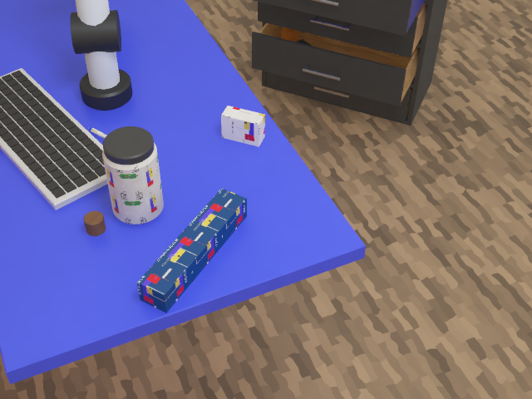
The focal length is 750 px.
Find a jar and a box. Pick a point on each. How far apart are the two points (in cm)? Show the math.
Jar: pixel (133, 174), depth ≈ 105.5 cm
Box: pixel (192, 250), depth ≈ 104.3 cm
Difference across the image ≈ 13.4 cm
Depth difference = 105.5 - 104.3 = 1.2 cm
Distance = sqrt(difference across the image^2 + depth difference^2) = sqrt(13.4^2 + 1.2^2) = 13.5 cm
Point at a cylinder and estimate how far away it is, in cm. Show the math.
Location: (94, 223)
Opposite edges: (91, 211), (97, 235)
Size in the image = sqrt((97 - 91)^2 + (235 - 211)^2) = 25 px
True size ≈ 3.7 cm
Depth = focal length * true size / size in the image = 750 * 3.7 / 25 = 111.0 cm
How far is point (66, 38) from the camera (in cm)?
148.8
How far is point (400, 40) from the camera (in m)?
2.381
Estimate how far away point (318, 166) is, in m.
2.542
